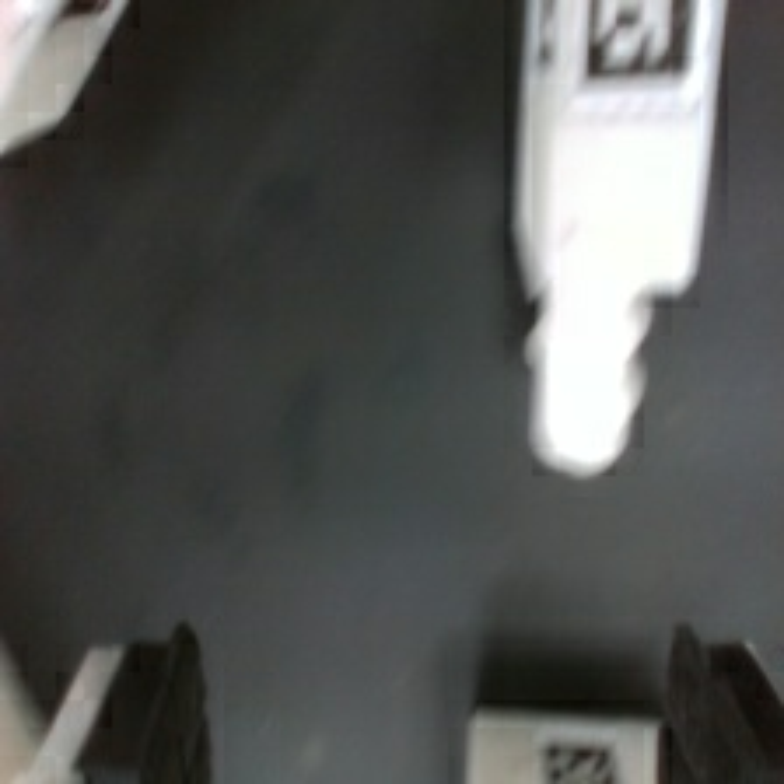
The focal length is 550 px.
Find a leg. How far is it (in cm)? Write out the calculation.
Pixel: (600, 211)
Opposite edges: (513, 228), (701, 241)
Size in the image = sqrt((701 - 513)**2 + (241 - 228)**2) = 188 px
True size ~ 4.5 cm
Distance = focal length * true size / size in the image = 550 * 4.5 / 188 = 13.2 cm
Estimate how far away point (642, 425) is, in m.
0.151
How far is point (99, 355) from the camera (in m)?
0.154
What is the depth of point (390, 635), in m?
0.169
